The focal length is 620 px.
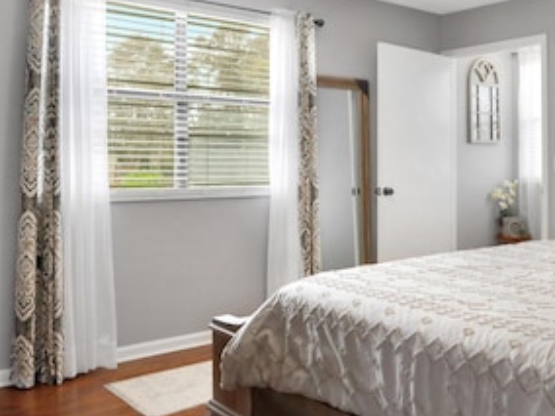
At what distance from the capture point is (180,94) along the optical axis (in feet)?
13.3

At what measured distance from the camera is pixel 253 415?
2.62 metres

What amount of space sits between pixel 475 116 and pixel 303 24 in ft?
6.97

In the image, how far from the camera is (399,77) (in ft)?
15.6

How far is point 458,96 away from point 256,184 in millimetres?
2255

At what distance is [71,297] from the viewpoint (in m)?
3.68

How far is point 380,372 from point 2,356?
2.43m

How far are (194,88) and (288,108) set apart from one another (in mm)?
636

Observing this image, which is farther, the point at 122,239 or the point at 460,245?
the point at 460,245

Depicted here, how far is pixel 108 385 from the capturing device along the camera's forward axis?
353cm

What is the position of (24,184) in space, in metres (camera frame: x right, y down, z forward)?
(-1.31, -0.14, 3.52)

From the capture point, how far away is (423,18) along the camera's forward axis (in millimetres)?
5207

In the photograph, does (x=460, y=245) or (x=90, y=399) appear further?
(x=460, y=245)

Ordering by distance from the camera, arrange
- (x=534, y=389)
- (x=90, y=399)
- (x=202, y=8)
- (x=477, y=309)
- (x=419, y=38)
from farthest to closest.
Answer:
(x=419, y=38) > (x=202, y=8) > (x=90, y=399) > (x=477, y=309) > (x=534, y=389)

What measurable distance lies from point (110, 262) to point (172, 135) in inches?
34.2

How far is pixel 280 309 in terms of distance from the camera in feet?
8.11

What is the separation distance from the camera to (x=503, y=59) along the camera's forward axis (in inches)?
231

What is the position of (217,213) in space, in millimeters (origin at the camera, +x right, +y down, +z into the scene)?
(-372, 27, 4234)

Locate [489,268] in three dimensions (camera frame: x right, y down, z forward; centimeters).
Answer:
(96, 27, 272)

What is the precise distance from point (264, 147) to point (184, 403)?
1874 mm

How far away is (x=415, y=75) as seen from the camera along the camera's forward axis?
4.85 metres

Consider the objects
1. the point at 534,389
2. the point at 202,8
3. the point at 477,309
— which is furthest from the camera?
the point at 202,8

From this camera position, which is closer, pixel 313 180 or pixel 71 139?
pixel 71 139
